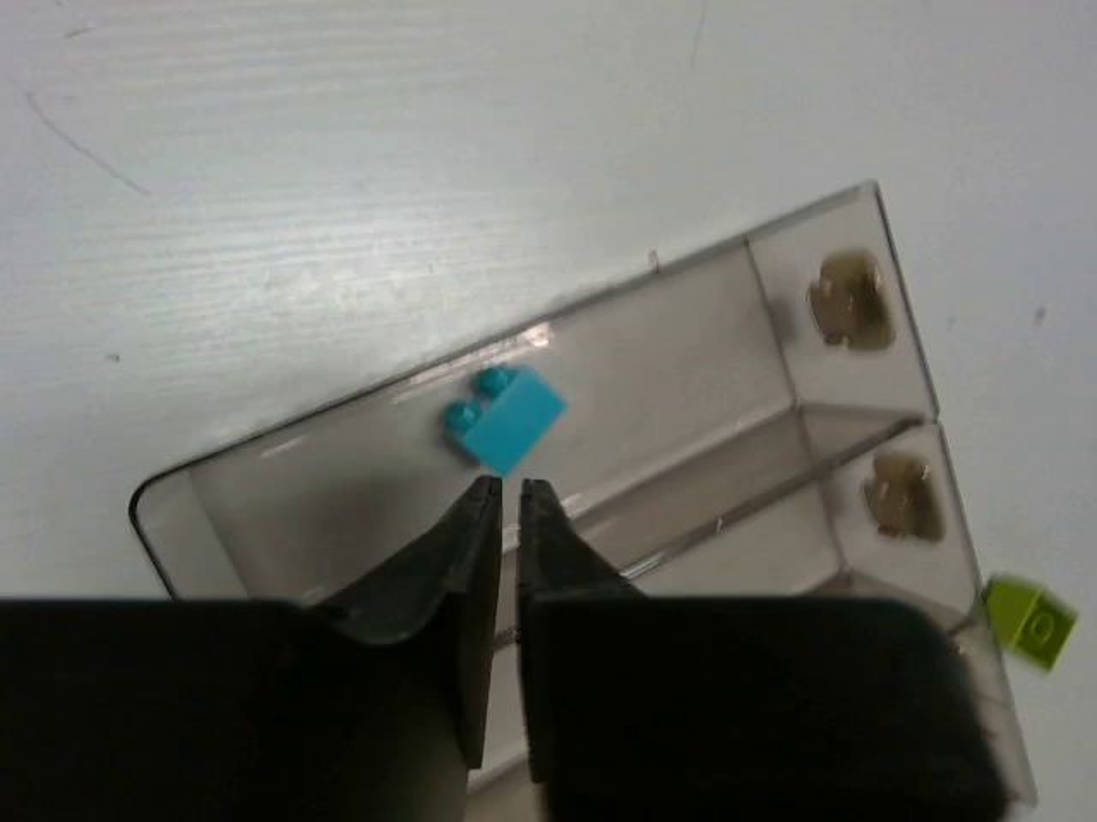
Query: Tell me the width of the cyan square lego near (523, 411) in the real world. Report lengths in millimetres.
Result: 19 millimetres
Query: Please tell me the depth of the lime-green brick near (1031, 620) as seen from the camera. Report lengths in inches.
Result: 12.1 inches
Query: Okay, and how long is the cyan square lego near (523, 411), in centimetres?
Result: 3.1 centimetres
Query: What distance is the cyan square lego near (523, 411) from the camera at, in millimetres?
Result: 209 millimetres
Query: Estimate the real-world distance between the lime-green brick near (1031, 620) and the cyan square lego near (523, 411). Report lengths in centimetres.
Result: 26.9 centimetres
